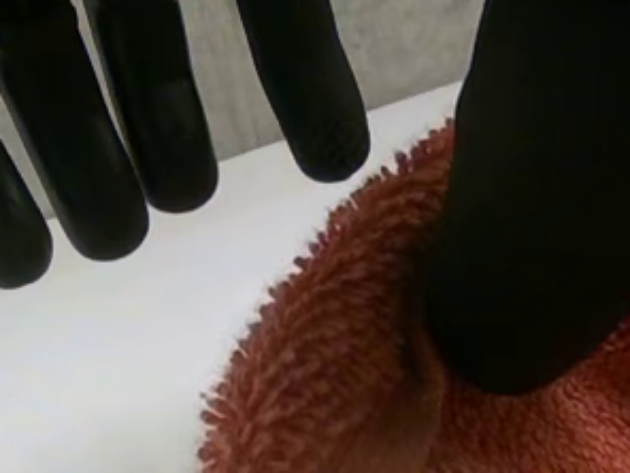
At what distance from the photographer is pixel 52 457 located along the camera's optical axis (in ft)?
0.995

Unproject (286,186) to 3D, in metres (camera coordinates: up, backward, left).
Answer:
(0.035, -0.611, 0.022)

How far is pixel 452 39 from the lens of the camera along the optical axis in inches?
29.67

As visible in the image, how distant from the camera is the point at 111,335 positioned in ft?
1.344

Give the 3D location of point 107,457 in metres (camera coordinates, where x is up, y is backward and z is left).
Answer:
(-0.081, -0.296, 0.076)

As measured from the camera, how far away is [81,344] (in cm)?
40.5

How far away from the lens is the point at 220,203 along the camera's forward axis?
0.603 metres

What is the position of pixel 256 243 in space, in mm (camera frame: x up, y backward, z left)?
(-5, -509, 36)

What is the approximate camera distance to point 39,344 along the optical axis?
0.416 meters

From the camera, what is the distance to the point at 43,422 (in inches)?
13.04

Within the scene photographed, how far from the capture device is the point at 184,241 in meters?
0.539

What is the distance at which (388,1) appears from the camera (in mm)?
723
